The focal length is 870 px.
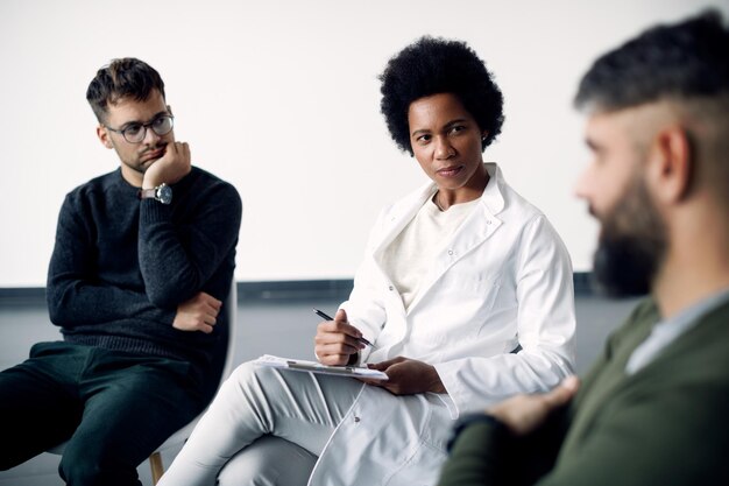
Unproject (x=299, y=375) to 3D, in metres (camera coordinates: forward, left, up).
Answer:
(2.08, 0.15, -0.32)

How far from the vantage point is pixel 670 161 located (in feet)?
3.45

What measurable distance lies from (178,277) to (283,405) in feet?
2.19

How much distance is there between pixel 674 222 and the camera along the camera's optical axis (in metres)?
1.06

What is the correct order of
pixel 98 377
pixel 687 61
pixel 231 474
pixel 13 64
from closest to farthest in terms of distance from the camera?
pixel 687 61 → pixel 231 474 → pixel 98 377 → pixel 13 64

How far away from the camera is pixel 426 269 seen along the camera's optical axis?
96.9 inches

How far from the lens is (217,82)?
7160 mm

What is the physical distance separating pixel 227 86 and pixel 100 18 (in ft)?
3.73

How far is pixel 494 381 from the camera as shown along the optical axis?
6.84 feet

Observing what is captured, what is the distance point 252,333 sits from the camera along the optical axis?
233 inches

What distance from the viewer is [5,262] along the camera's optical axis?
23.2 feet

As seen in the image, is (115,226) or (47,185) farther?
(47,185)

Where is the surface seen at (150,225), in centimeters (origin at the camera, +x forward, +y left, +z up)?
(260, 64, 5)

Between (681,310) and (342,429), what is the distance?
114cm

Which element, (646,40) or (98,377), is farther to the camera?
(98,377)

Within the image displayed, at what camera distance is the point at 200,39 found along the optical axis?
712 centimetres

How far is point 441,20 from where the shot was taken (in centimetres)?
741

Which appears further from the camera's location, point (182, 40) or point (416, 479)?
point (182, 40)

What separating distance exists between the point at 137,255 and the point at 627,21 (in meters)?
6.08

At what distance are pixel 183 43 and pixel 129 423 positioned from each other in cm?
534

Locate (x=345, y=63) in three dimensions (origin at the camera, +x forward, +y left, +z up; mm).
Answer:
(7363, 163, 1519)

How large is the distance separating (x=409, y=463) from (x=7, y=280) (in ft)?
19.3

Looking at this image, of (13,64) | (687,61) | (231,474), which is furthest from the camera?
(13,64)
